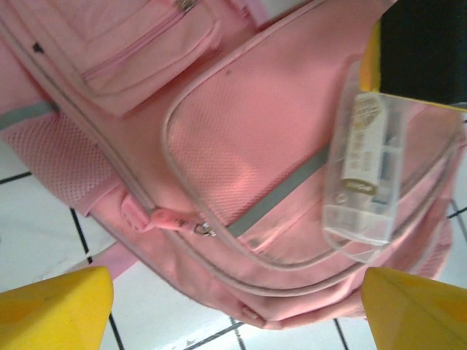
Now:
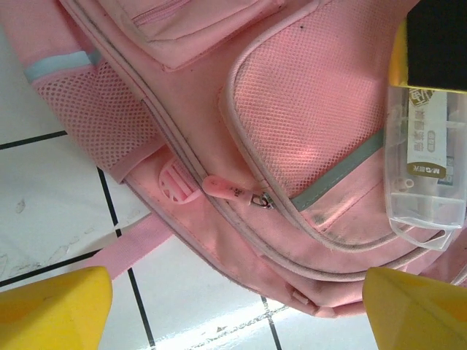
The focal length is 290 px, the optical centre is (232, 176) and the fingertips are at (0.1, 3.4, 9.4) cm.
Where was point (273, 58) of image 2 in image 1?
[203, 103]
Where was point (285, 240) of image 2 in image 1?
[231, 262]
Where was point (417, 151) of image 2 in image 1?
[353, 169]
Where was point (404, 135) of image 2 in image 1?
[343, 154]
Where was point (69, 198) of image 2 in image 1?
[44, 232]
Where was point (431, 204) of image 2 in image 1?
[361, 219]
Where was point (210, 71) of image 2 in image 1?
[153, 116]
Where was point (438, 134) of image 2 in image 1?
[373, 156]
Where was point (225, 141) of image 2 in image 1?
[170, 176]
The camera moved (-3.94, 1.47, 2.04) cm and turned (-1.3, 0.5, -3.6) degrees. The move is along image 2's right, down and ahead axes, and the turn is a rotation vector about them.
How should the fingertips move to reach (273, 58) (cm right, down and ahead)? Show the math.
In image 1: (203, 103)
Lens distortion: small
Without the rotation = (203, 103) rotated by (1.3, -0.5, 3.6) degrees = (205, 94)
Shift in x = 205 − 273 = -68 px
Pixels from centre = 205 − 232 = -27 px
Depth = (focal length × move right − pixels from centre × move ahead) / shift = (290 × (-3.94) − (-27) × 2.04) / (-68) = (-1142.6 − (-55.08)) / (-68) = -1087.52 / (-68) = 16.0 cm
Right of the camera = (x − centre x) × depth / focal length = (273 − 232) × 16.0 / 290 = 2.3 cm
Down from the camera = (y − centre y) × depth / focal length = (58 − 176) × 16.0 / 290 = -6.5 cm
Offset = (right, down, depth) − fingertips = (2.3, -6.5, 16.0) − (0.1, 3.4, 9.4) = (2.2, -9.9, 6.6) cm
Between the fingers? no
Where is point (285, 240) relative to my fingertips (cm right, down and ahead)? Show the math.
In image 1: (231, 262)
Lens distortion: small
Without the rotation = (231, 262) rotated by (1.3, -0.5, 3.6) degrees = (223, 255)
Shift in x = 223 − 285 = -62 px
Pixels from centre = 223 − 232 = -9 px
Depth = (focal length × move right − pixels from centre × move ahead) / shift = (290 × (-3.94) − (-9) × 2.04) / (-62) = (-1142.6 − (-18.36)) / (-62) = -1124.24 / (-62) = 18.1 cm
Right of the camera = (x − centre x) × depth / focal length = (285 − 232) × 18.1 / 290 = 3.3 cm
Down from the camera = (y − centre y) × depth / focal length = (240 − 176) × 18.1 / 290 = 4.0 cm
Offset = (right, down, depth) − fingertips = (3.3, 4.0, 18.1) − (0.1, 3.4, 9.4) = (3.2, 0.6, 8.7) cm
Between the fingers? no
